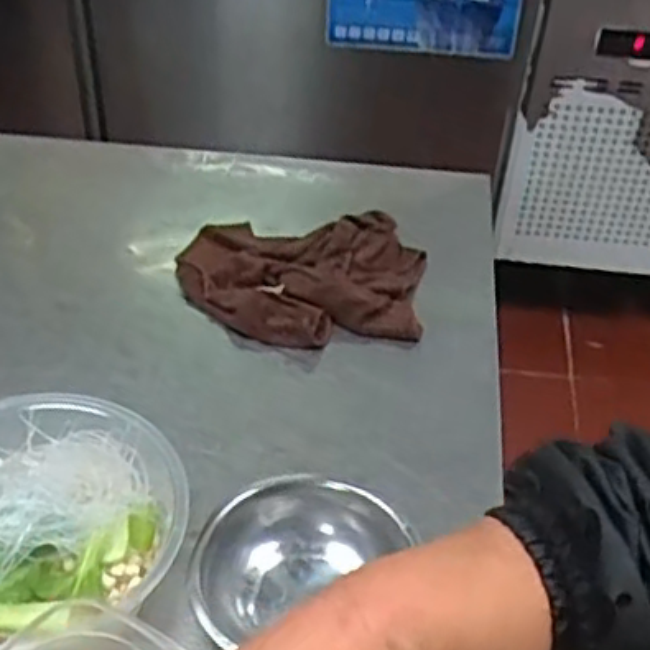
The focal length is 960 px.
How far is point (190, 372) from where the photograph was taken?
683 mm

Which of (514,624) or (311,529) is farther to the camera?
(311,529)

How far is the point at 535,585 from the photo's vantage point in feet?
1.039

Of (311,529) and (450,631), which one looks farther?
(311,529)

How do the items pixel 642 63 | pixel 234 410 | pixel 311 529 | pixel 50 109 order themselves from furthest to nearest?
1. pixel 50 109
2. pixel 642 63
3. pixel 234 410
4. pixel 311 529

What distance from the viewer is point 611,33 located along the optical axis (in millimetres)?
1560

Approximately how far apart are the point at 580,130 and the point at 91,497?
135.6cm

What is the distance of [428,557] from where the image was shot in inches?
12.87

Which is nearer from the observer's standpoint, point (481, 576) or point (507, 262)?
point (481, 576)

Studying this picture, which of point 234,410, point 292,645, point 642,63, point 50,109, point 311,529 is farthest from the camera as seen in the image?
point 50,109

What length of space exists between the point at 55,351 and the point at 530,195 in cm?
119.3

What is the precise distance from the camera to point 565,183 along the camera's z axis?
171.3 cm

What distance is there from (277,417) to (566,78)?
1145mm

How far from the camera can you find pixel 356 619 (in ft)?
0.989

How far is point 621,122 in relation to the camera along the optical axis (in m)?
1.661

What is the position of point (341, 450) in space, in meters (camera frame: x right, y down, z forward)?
(0.011, 0.084, 0.642)

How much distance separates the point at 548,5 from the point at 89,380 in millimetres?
1153

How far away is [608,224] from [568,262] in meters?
0.096

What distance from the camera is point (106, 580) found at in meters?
0.500

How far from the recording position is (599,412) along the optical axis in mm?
1781

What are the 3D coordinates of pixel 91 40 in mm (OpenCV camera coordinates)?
(-400, -484, 1682)

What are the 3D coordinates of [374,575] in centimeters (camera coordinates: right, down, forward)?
(1.7, 8.5, 32.0)

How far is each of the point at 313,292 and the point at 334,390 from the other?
0.089 metres
